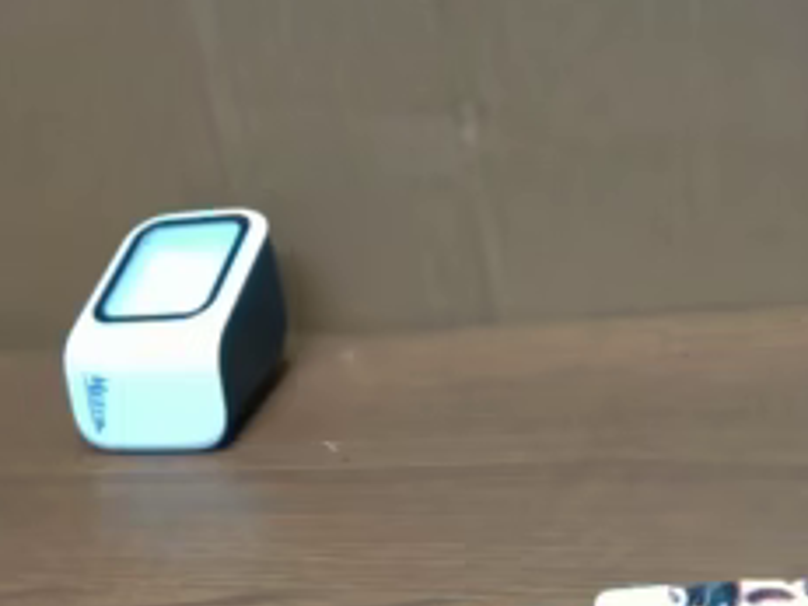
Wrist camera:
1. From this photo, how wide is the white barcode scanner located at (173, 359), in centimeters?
~11.4 centimeters
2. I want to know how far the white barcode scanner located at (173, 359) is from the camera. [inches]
~22.1 inches
